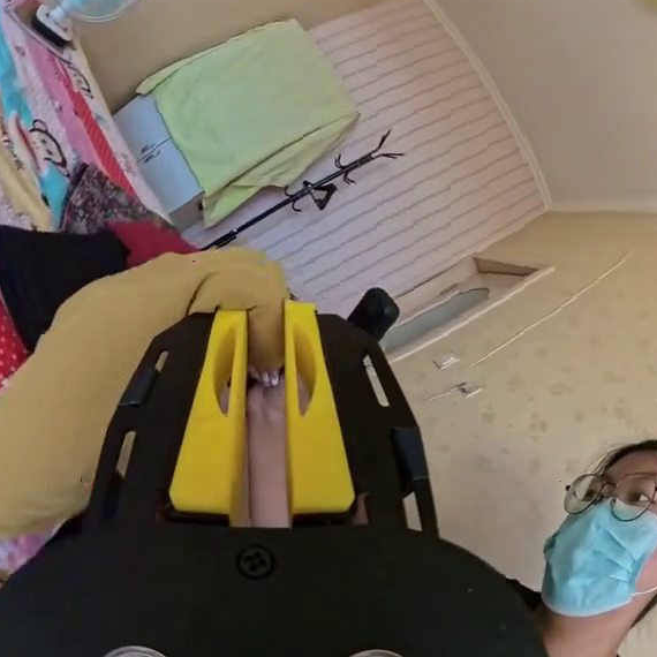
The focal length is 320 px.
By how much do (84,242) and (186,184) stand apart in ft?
5.01

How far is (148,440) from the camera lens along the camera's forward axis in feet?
0.22

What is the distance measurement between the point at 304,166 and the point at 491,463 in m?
2.00

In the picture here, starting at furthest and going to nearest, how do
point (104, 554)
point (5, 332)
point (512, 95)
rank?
1. point (512, 95)
2. point (5, 332)
3. point (104, 554)

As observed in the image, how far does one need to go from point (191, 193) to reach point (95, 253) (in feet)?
4.97

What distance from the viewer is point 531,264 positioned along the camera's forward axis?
1.88m

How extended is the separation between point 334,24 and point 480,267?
2.28 metres

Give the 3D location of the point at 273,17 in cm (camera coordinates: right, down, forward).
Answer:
(-27.4, -213.0, 158.8)

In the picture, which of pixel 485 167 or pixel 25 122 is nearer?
pixel 25 122

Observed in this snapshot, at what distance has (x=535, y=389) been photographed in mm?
1030

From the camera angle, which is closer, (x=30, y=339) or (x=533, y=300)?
(x=30, y=339)

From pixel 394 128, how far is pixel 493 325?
1658 millimetres

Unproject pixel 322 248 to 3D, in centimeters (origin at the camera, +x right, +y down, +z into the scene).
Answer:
(-4.0, -60.9, 244.0)

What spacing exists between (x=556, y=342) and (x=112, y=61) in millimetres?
2656

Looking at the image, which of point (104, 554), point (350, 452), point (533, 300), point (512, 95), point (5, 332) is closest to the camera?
point (104, 554)

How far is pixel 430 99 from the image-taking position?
7.088 ft

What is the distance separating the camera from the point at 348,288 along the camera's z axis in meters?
2.58

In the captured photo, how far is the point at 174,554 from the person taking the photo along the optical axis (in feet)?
0.15

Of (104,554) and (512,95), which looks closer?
(104,554)

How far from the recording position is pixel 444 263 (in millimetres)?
2603

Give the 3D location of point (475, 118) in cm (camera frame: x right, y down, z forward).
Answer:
(129.1, -169.1, 224.6)

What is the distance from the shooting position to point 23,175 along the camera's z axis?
423 mm

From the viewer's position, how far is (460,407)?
3.858 ft
